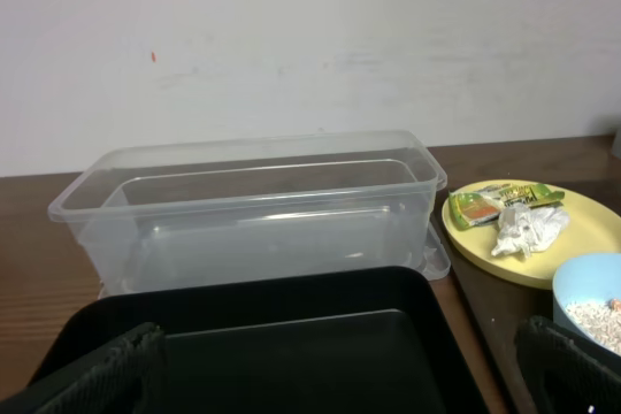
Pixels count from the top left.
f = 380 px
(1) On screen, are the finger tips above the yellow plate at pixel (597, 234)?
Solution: No.
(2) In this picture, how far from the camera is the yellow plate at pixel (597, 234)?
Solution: It's 39.5 centimetres away.
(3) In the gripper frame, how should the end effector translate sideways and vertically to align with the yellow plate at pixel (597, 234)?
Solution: Move 27.6 centimetres right and 12.7 centimetres down.
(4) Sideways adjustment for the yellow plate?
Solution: For the yellow plate: 27.6 centimetres right.
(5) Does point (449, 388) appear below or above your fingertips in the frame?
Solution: In the frame, point (449, 388) is below the fingertips.
